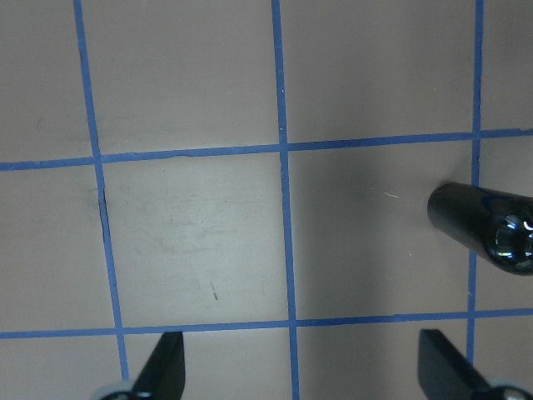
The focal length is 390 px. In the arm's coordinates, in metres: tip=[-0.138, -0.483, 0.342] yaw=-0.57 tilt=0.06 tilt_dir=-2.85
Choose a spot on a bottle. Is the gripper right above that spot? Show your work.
Bottle: at (491, 221)
Going straight down, the gripper lands at: (288, 205)
Offset right in the picture ~ 0.182 m
Offset up in the picture ~ 0.010 m, ignoring height (the point only appears below the landing spot because of the viewpoint)
Picture right, in the arm's axes = (cos(yaw), sin(yaw)) = (cos(-0.57), sin(-0.57)) = (0.842, -0.540)
Picture up, in the arm's axes = (-sin(yaw), cos(yaw)) = (0.540, 0.842)
Move = offset right * picture right + offset up * picture up = 0.182 * (0.842, -0.540) + 0.010 * (0.540, 0.842) = (0.159, -0.090) m
Goal = tip + move = (-0.138, -0.483) + (0.159, -0.090) = (0.021, -0.573) m
Distance to move = sqrt(0.159**2 + (-0.090)**2) = 0.183 m
Lined up (within 0.02 m)? 0.183 >= 0.02, so no
